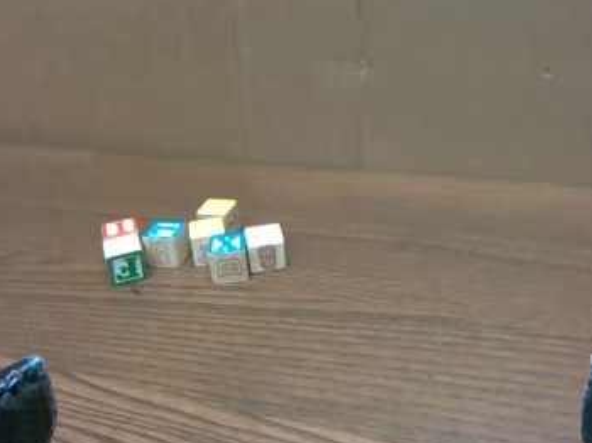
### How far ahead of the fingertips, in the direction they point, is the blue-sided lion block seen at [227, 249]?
315 millimetres forward.

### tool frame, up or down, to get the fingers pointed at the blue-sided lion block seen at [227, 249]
The gripper should go down.

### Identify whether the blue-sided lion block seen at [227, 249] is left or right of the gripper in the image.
Left, that's it.

